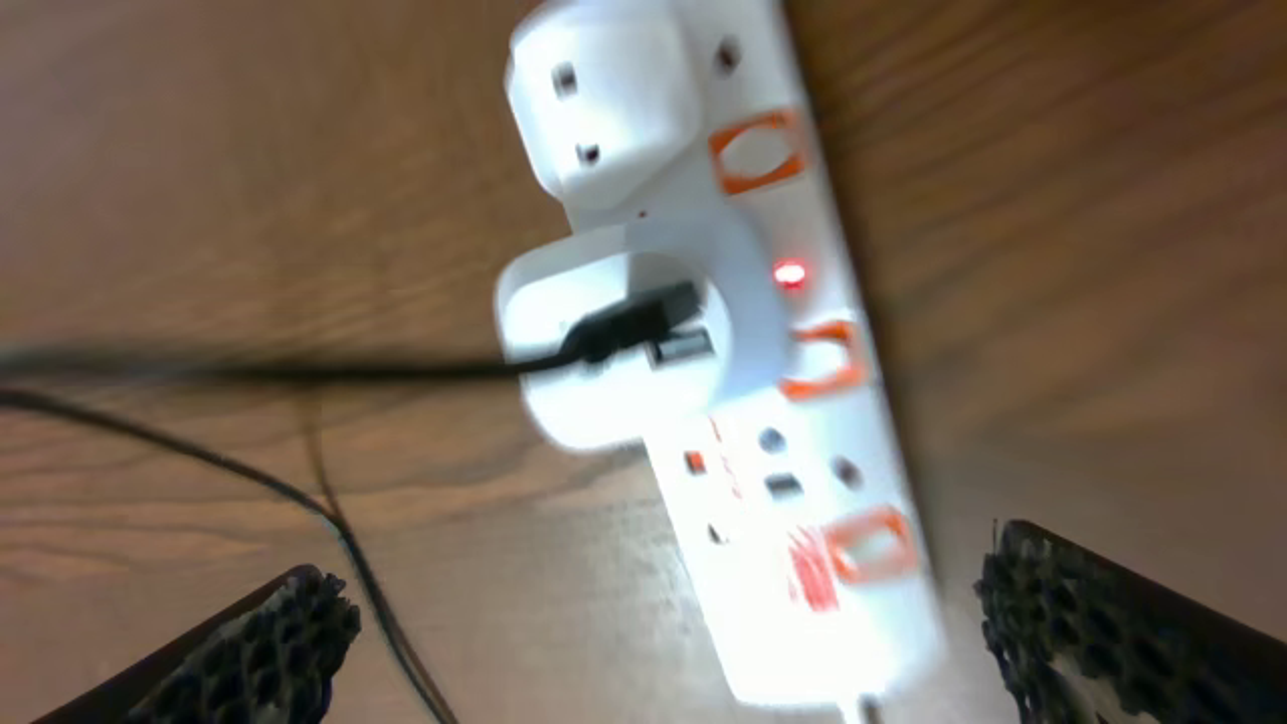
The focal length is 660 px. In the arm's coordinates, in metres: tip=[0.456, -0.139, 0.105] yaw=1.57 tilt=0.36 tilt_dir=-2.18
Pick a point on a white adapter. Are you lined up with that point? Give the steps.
White adapter: at (596, 405)
Going straight down, the gripper lands at: (733, 419)
Offset right in the image ≈ -0.027 m
Offset up in the image ≈ 0.011 m
Image right, in the arm's axes = (cos(yaw), sin(yaw)) = (cos(1.57), sin(1.57)) = (0.001, 1.000)
Image up, in the arm's axes = (-sin(yaw), cos(yaw)) = (-1.000, 0.001)
Move = offset right × image right + offset up × image up = -0.027 × (0.001, 1.000) + 0.011 × (-1.000, 0.001) = (-0.011, -0.027) m
New position = tip + move = (0.456, -0.139) + (-0.011, -0.027) = (0.445, -0.166) m
Length of the move = √((-0.011)² + (-0.027)²) = 0.029 m
Lined up (within 0.02 m)? 0.029 ≥ 0.02, so no
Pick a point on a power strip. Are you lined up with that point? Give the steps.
Power strip: at (779, 465)
Going straight down, the gripper lands at: (733, 419)
Offset right in the image ≈ 0.013 m
Offset up in the image ≈ -0.012 m
Image right, in the arm's axes = (cos(yaw), sin(yaw)) = (cos(1.57), sin(1.57)) = (0.001, 1.000)
Image up, in the arm's axes = (-sin(yaw), cos(yaw)) = (-1.000, 0.001)
Move = offset right × image right + offset up × image up = 0.013 × (0.001, 1.000) + (-0.012) × (-1.000, 0.001) = (0.012, 0.013) m
New position = tip + move = (0.456, -0.139) + (0.012, 0.013) = (0.468, -0.126) m
Length of the move = √(0.012² + 0.013²) = 0.018 m
Lined up (within 0.02 m)? 0.018 < 0.02, so yes
